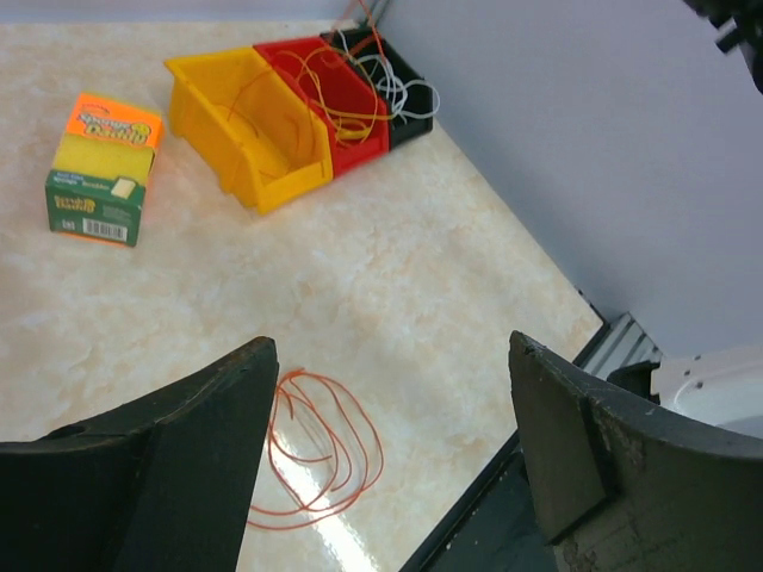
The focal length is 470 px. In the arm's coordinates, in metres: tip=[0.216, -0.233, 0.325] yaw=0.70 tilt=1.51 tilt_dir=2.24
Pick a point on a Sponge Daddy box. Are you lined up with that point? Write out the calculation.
Sponge Daddy box: pixel (97, 184)
Where the gripper would land, going straight down: (217, 510)
Offset right in the picture ≈ -0.165 m
Offset up in the picture ≈ 0.225 m
Picture right, in the arm's axes = (cos(yaw), sin(yaw)) = (cos(0.70), sin(0.70)) = (0.765, 0.644)
Picture up, in the arm's axes = (-sin(yaw), cos(yaw)) = (-0.644, 0.765)
Move = offset right × picture right + offset up × picture up = -0.165 × (0.765, 0.644) + 0.225 × (-0.644, 0.765) = (-0.271, 0.066) m
New position = tip + move = (0.216, -0.233) + (-0.271, 0.066) = (-0.055, -0.167) m
Length of the move = √((-0.271)² + 0.066²) = 0.279 m
Lined up (within 0.02 m)? 0.279 ≥ 0.02, so no
